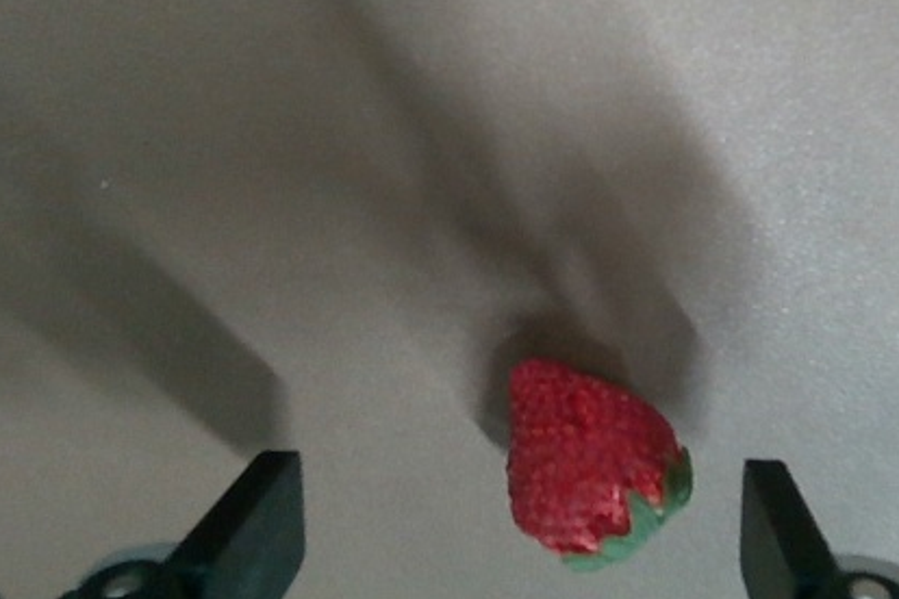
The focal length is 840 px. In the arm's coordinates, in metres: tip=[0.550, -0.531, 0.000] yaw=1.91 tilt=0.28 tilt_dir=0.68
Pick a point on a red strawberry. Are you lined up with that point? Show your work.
Red strawberry: at (600, 474)
Spot straight below the gripper: (522, 500)
Error right in the picture ≈ 0.013 m
Error up in the picture ≈ 0.023 m
Picture right, in the arm's axes = (cos(yaw), sin(yaw)) = (cos(1.91), sin(1.91)) = (-0.333, 0.943)
Picture up, in the arm's axes = (-sin(yaw), cos(yaw)) = (-0.943, -0.333)
Move = error right * picture right + error up * picture up = 0.013 * (-0.333, 0.943) + 0.023 * (-0.943, -0.333) = (-0.026, 0.005) m
Target = tip + move = (0.550, -0.531) + (-0.026, 0.005) = (0.524, -0.526) m
Length of the move = sqrt((-0.026)^2 + 0.005^2) = 0.026 m
Lined up (within 0.02 m)? 0.026 >= 0.02, so no
